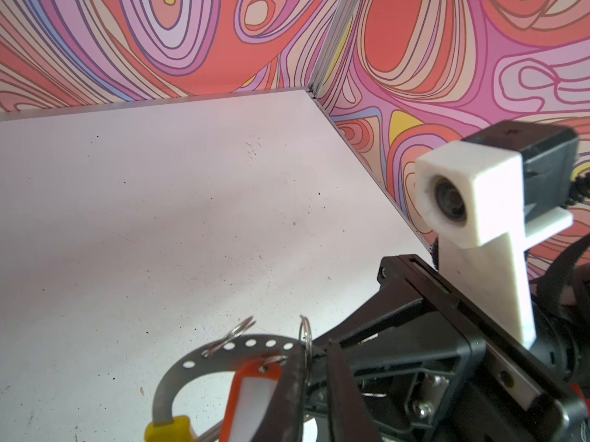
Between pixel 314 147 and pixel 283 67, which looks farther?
pixel 283 67

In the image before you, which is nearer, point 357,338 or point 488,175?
point 488,175

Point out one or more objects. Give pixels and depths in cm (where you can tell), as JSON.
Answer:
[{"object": "red-tagged key", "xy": [253, 398], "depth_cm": 10.2}, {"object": "split ring", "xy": [305, 333]}, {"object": "keyring", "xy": [228, 346]}]

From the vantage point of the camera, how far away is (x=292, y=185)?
0.617 metres

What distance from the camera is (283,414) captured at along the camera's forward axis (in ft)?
0.207

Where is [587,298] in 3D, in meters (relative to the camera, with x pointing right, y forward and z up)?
(0.157, 0.120, -0.039)

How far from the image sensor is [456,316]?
0.111 metres

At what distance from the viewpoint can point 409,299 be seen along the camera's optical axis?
0.124 metres

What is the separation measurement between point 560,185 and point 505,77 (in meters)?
0.579

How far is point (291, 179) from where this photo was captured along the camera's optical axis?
0.624 meters

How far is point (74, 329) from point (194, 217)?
0.222 m

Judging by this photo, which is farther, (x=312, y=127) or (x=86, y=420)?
(x=312, y=127)

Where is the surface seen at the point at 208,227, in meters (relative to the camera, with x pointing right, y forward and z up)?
(-0.164, 0.496, -0.011)

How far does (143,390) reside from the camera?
35.8 centimetres

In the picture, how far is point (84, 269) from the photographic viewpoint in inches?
15.91

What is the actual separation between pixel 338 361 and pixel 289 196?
527 millimetres

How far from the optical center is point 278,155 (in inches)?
25.50

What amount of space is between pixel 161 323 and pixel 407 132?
70.1 cm
